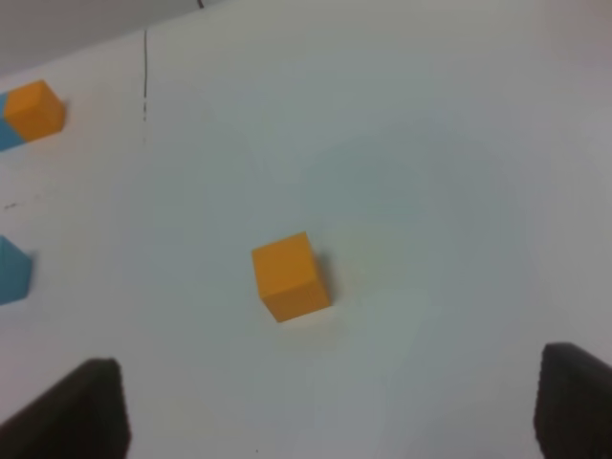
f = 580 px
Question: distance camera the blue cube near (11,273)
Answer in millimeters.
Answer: The depth is 467mm.

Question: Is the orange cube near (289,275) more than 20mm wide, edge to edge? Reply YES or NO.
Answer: YES

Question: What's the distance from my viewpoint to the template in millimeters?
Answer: It's roughly 575mm from the lens.

